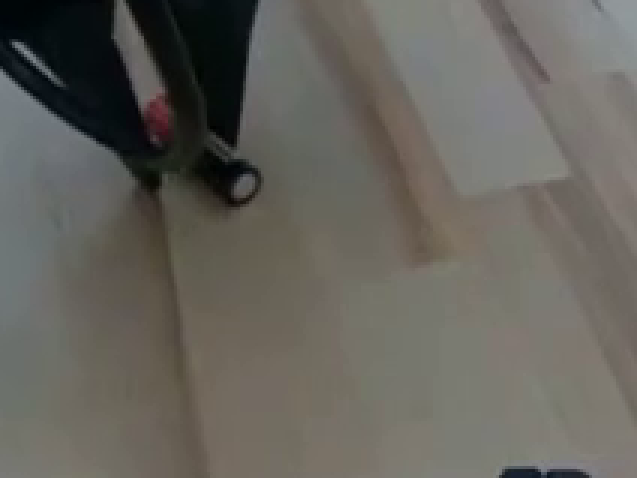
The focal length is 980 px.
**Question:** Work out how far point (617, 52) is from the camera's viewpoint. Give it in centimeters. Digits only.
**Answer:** 37.2

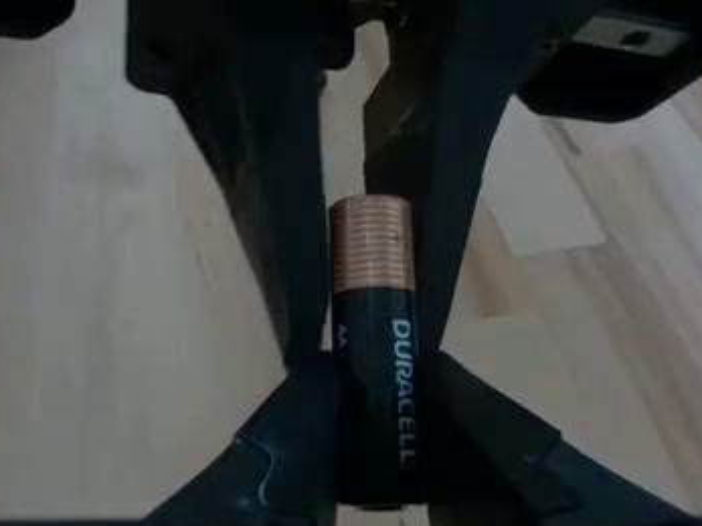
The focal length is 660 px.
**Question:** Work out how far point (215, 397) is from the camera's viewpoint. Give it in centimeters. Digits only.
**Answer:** 22.5

